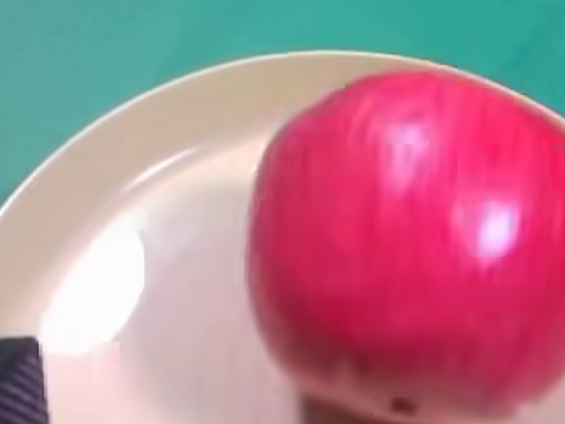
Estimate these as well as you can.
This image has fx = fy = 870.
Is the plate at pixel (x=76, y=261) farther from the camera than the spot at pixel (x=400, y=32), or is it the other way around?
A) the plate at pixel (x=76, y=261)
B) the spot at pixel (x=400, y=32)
B) the spot at pixel (x=400, y=32)
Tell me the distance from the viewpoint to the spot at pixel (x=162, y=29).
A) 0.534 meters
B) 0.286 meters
B) 0.286 meters
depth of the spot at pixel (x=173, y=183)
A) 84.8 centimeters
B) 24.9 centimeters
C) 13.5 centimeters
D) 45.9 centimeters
B) 24.9 centimeters
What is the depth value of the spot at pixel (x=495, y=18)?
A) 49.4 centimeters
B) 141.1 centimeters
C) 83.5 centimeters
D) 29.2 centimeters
D) 29.2 centimeters
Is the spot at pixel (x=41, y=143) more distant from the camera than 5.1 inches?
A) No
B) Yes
B) Yes
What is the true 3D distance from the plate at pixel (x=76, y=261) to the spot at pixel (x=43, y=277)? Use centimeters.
0.9 centimeters.
